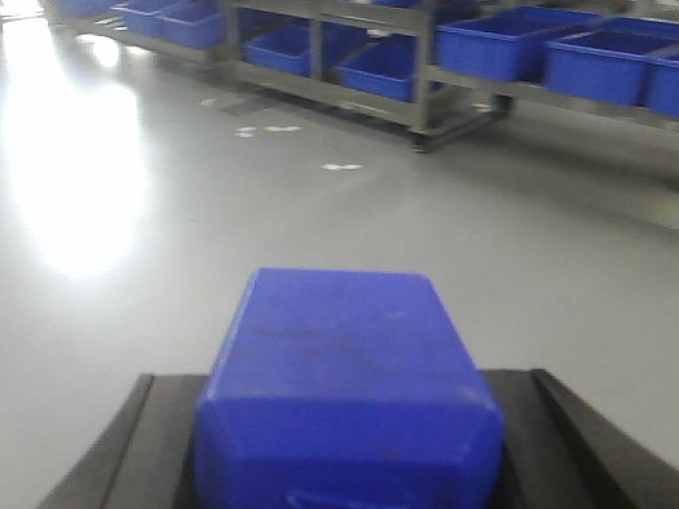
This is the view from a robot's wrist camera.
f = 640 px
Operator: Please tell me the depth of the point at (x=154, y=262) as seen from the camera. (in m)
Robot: Maybe 2.061 m.
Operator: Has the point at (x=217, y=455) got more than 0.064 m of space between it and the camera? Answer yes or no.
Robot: yes
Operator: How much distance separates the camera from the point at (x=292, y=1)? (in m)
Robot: 2.925 m, roughly.
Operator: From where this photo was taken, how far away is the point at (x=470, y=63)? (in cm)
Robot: Roughly 242.8 cm from the viewpoint.
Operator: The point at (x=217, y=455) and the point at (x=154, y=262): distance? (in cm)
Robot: Around 205.7 cm, point to point.
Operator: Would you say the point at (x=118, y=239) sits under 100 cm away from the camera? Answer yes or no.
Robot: no
